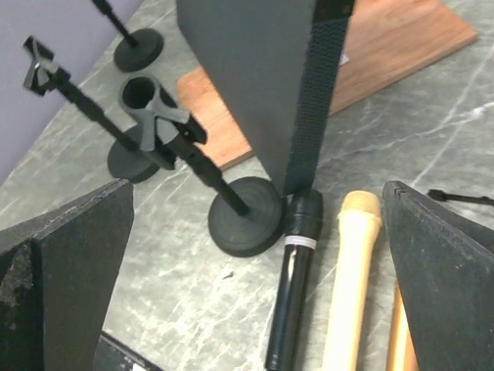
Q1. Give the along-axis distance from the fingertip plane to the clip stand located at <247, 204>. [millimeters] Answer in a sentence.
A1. Projected onto the approach axis, the distance from the fingertips to the clip stand located at <247, 204> comes to 207 mm.

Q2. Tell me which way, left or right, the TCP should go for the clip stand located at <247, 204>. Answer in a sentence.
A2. Relative to the gripper, the clip stand located at <247, 204> is on the left.

